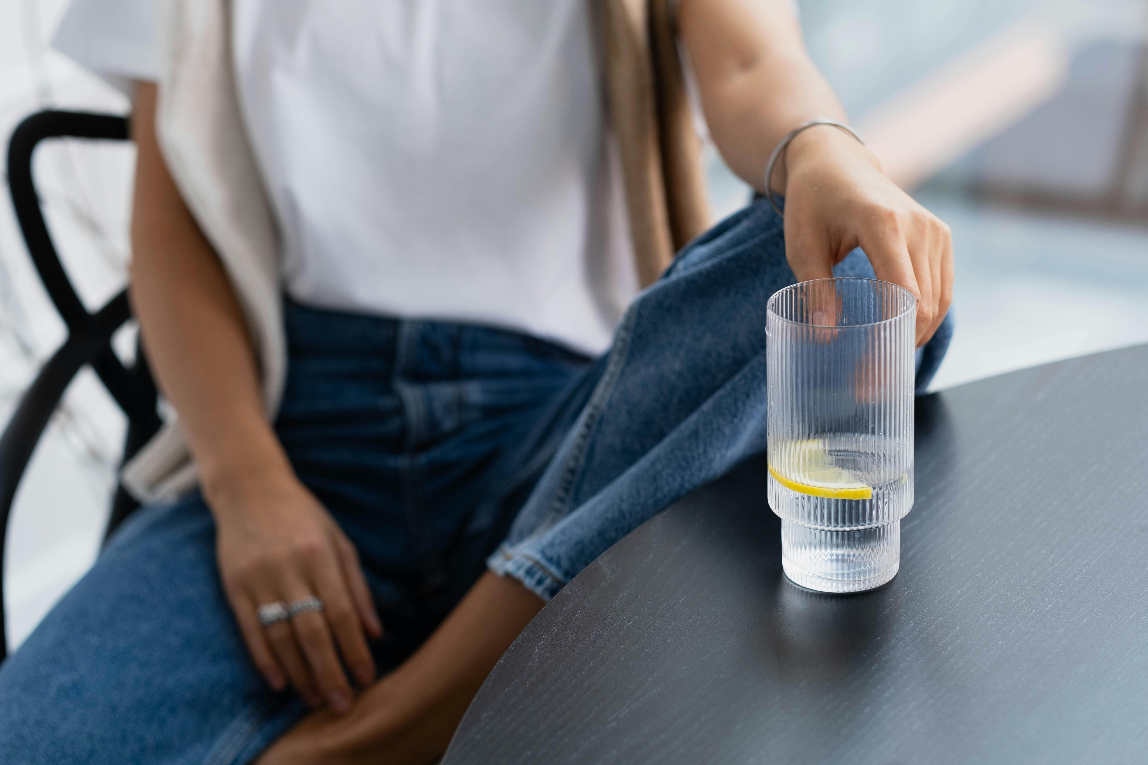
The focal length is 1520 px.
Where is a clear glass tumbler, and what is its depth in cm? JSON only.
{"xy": [841, 428], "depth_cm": 63.4}
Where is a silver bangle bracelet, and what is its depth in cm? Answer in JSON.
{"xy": [785, 146], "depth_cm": 78.5}
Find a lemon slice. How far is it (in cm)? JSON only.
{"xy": [823, 489], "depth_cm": 63.6}
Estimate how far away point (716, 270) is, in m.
0.74
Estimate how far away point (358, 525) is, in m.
1.00
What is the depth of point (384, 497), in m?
0.99
